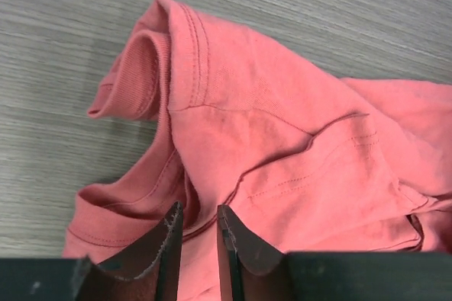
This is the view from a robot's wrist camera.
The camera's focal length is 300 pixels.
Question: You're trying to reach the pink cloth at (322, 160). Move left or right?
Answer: right

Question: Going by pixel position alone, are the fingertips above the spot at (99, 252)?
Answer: yes

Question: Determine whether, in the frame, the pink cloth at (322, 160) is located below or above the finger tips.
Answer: above

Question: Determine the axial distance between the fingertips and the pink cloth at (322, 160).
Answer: roughly 0.043 meters

